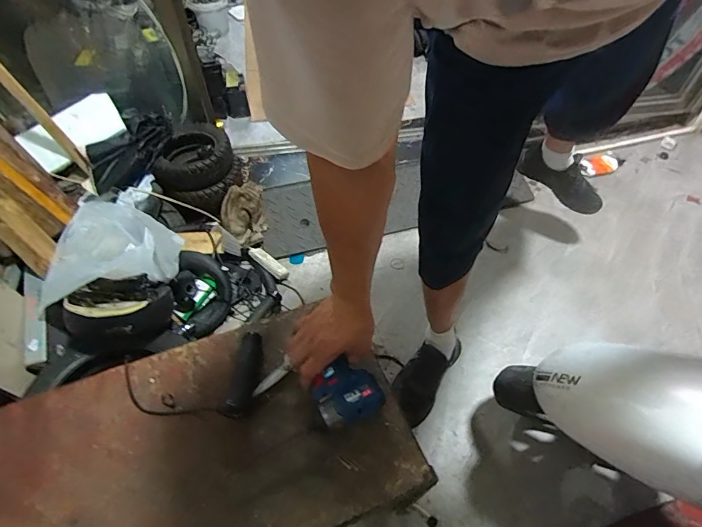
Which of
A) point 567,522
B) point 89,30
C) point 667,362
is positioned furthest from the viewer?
point 89,30

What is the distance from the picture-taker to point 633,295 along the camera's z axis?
1.192m

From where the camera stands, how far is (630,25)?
46.2cm

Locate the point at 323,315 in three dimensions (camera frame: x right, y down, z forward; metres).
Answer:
(-0.041, 0.077, 0.589)

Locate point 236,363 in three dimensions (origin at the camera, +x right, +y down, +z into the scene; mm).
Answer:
(-186, 162, 647)

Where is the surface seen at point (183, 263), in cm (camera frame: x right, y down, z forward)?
(-45.3, -0.1, 108.2)

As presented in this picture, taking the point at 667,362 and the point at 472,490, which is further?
the point at 472,490

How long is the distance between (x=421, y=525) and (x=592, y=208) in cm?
98.7

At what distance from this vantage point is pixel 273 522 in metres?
0.526

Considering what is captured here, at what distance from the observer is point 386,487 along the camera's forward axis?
0.560 metres

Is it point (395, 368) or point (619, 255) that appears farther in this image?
point (619, 255)

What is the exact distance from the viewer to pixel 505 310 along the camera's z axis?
116.1 cm

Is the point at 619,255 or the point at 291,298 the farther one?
the point at 619,255

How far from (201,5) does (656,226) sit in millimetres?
2313

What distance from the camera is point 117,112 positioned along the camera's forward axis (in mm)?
1240

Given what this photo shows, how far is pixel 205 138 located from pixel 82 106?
343mm

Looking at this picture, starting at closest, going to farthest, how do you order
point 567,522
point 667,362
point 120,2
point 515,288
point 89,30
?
1. point 667,362
2. point 567,522
3. point 515,288
4. point 89,30
5. point 120,2

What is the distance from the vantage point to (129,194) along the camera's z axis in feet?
3.757

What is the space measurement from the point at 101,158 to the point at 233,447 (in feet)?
3.053

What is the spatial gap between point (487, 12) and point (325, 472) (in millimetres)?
569

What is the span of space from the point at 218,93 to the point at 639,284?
157.9cm

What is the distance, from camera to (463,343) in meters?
1.098

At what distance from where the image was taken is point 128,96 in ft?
4.141
